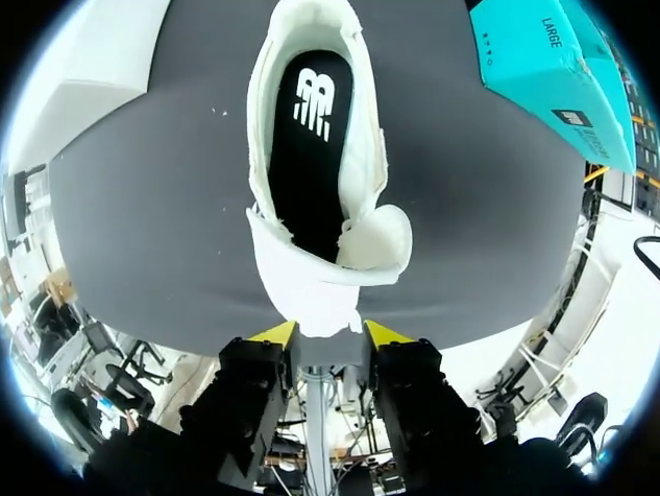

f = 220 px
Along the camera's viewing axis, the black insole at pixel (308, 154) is 165 millimeters out.
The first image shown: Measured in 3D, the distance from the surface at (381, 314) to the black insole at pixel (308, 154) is 216 millimeters.
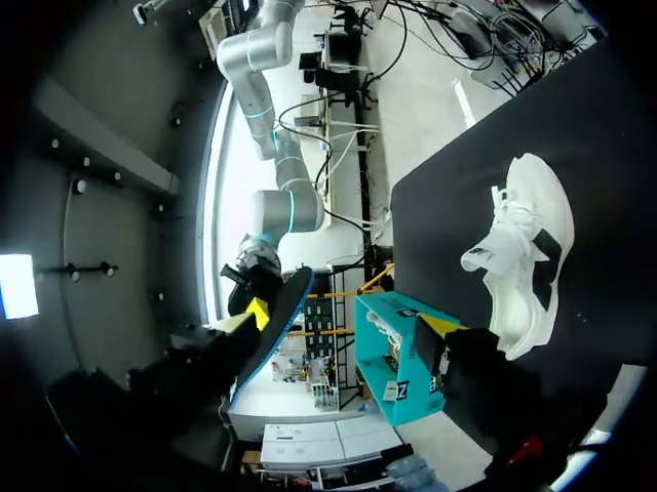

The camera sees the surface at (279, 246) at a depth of 3268 millimeters.
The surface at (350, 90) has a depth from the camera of 2555 millimeters.
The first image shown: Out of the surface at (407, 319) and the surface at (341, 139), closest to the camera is the surface at (341, 139).
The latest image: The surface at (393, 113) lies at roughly 2250 millimeters from the camera.
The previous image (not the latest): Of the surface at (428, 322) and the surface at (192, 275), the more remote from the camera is the surface at (428, 322).
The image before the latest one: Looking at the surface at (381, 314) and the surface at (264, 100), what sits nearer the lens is the surface at (264, 100).
